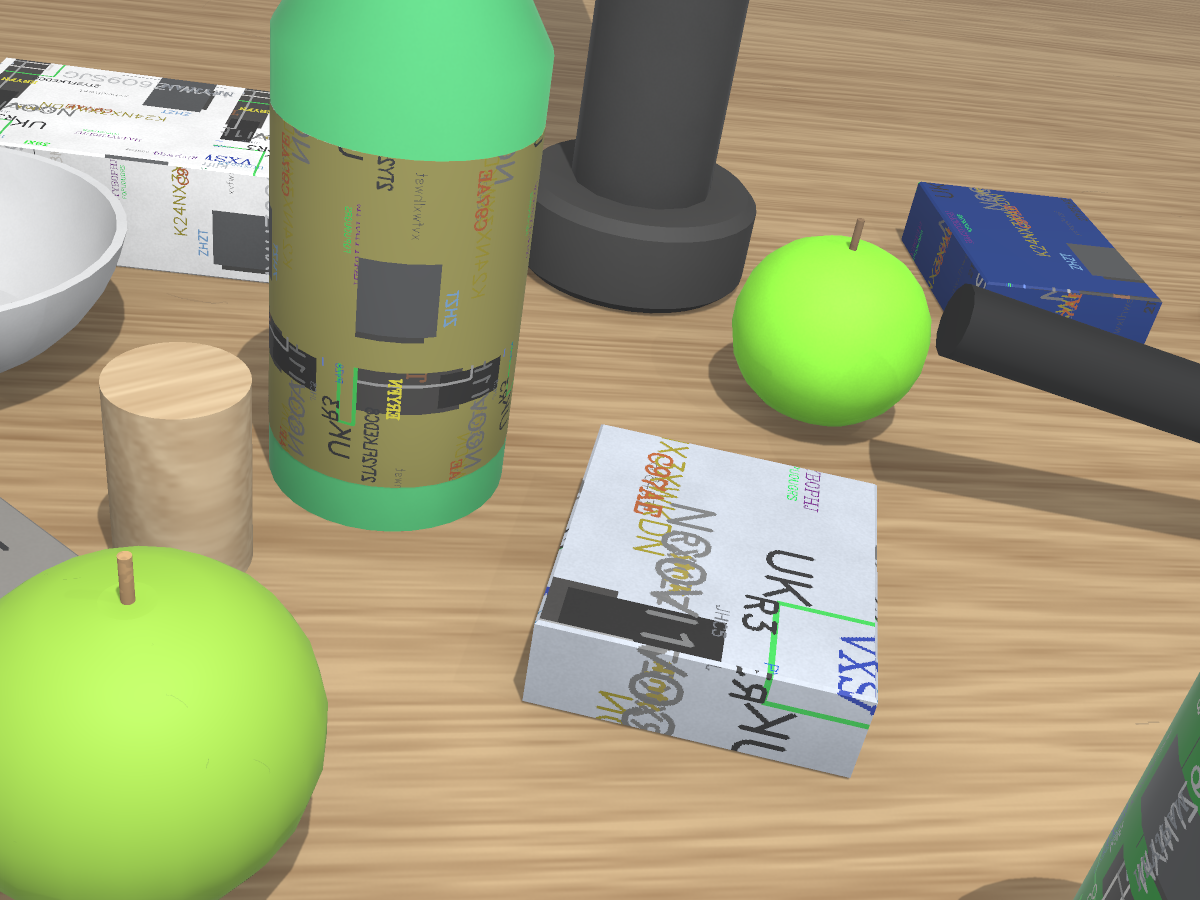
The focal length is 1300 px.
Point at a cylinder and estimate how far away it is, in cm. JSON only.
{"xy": [180, 450], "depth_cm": 29.7}
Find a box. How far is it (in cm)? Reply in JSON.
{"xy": [715, 602], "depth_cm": 31.0}
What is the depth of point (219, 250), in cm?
45.1
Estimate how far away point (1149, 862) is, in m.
0.18
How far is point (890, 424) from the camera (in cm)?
44.1
